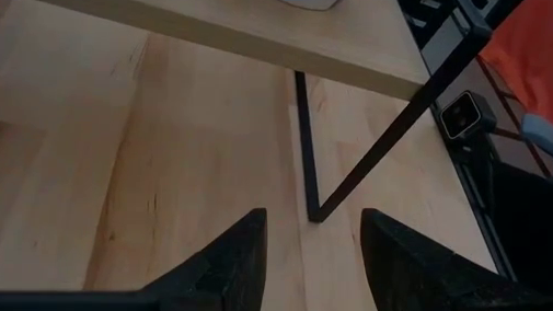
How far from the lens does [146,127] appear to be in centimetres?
28.3

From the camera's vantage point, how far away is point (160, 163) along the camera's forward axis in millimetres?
267

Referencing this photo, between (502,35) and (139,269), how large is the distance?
9.347 ft

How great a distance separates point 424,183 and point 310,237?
0.158 meters

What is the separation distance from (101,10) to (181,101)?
17.7 centimetres

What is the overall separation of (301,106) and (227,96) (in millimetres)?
77

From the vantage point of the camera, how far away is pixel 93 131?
0.264m

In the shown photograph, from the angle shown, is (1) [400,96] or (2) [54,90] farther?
(2) [54,90]

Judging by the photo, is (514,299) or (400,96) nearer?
(514,299)

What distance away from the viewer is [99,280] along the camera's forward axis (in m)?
0.207

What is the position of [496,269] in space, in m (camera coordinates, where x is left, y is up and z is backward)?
(-0.209, -0.109, -0.324)

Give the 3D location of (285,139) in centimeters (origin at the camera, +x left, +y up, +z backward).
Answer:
(-0.8, 1.4, -32.8)

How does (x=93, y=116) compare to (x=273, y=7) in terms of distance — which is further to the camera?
(x=93, y=116)

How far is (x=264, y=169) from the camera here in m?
0.299

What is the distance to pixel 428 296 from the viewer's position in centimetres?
6.6

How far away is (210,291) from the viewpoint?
0.059 m

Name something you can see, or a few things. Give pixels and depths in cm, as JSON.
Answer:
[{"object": "shelf leg", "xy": [307, 146], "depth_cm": 33.1}]

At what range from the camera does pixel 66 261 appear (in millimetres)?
207
